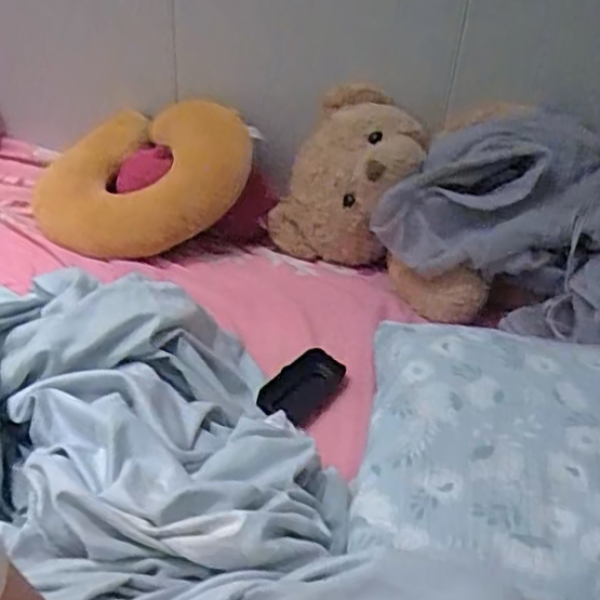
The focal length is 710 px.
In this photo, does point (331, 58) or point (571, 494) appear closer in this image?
point (571, 494)

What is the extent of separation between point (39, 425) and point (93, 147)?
0.59 meters

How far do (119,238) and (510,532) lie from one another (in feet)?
2.10

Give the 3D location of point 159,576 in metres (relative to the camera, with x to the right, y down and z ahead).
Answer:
(-0.093, 0.183, 0.470)

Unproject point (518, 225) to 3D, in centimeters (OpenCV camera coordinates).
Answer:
(26.0, -8.9, 84.1)

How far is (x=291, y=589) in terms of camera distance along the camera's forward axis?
432 millimetres

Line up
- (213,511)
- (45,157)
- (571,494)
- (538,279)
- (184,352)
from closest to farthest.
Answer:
(213,511) → (571,494) → (184,352) → (538,279) → (45,157)

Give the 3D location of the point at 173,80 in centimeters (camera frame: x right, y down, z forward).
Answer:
(-21.5, -37.3, 122.2)

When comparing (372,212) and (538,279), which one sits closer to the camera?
(538,279)

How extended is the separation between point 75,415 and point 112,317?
11.5 centimetres

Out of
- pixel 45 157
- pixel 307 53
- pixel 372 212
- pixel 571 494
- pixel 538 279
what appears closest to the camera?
pixel 571 494

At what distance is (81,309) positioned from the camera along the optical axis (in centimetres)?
63.2

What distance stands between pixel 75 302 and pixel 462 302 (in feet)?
1.53

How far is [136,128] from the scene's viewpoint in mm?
1107

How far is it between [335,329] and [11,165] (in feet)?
2.10

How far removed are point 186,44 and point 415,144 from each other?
465 millimetres

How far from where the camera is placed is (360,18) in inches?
34.28

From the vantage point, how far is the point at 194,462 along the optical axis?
1.830 ft

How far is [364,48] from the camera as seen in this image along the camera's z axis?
0.92 m

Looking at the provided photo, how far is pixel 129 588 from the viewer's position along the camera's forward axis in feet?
1.49

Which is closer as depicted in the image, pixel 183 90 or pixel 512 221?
pixel 512 221

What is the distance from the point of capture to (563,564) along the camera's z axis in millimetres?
510

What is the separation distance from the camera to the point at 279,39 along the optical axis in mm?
1033
